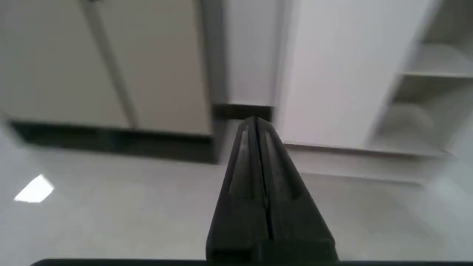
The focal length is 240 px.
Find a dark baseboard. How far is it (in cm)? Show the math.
Pixel: (181, 147)
Edge pixels: (19, 134), (214, 150)
Apparent size = √((214 − 19)² + (150 − 134)²) = 196 px
True size ≈ 54.1 cm
Depth = focal length × true size ÷ apparent size = 240 × 54.1 ÷ 196 = 66.2 cm
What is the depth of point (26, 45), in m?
0.454
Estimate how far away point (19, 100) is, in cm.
55.9
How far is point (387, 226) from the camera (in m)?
0.503
